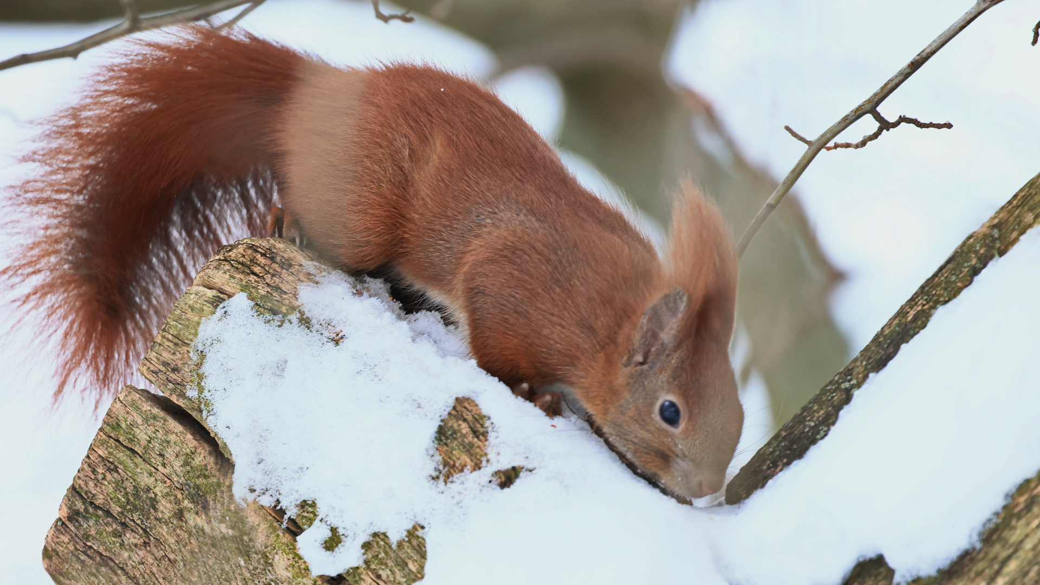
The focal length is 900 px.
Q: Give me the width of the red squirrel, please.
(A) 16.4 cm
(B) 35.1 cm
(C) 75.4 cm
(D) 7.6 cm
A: (D)
